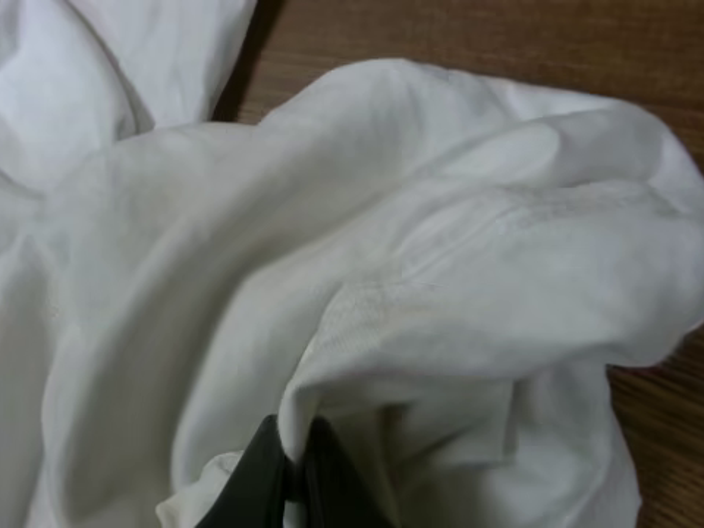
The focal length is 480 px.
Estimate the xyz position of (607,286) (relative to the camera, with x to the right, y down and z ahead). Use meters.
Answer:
(0.046, 0.004, 0.092)

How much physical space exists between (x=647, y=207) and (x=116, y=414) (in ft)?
0.433

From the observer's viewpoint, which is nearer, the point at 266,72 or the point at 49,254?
the point at 49,254

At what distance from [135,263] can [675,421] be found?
13.7cm

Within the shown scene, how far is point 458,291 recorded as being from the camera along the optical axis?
0.100 m

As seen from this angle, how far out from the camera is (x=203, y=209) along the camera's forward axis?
117 millimetres

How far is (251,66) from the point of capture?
0.198 metres

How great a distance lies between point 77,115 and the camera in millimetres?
234

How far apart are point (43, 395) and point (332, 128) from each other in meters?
0.127

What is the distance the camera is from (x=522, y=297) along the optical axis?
0.317ft

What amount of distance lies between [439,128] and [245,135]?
2.31 inches

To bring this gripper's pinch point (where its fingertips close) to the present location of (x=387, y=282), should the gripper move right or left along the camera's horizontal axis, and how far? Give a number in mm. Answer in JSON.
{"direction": "right", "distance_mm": 18}

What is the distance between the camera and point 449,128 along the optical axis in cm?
11.8

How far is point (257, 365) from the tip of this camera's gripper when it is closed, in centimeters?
2.4

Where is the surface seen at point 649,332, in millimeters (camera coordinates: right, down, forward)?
(54, 12, 92)

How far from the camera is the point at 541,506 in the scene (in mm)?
105

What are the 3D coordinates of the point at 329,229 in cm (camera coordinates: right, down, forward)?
(-0.6, -0.9, 12.2)

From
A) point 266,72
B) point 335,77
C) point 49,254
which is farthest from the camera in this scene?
point 266,72

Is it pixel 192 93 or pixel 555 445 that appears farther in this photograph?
pixel 192 93

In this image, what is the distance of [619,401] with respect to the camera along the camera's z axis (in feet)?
0.379

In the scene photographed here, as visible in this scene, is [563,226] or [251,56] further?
[251,56]

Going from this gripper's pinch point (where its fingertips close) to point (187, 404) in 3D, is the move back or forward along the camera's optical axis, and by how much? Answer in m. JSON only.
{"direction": "forward", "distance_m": 0.028}

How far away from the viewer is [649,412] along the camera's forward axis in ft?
0.370

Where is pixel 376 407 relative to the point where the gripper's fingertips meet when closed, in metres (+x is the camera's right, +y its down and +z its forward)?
(0.015, -0.003, 0.012)

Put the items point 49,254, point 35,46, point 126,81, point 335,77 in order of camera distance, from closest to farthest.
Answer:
point 335,77
point 49,254
point 126,81
point 35,46

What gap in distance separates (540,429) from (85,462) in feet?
0.374

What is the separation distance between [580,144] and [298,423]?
0.082 m
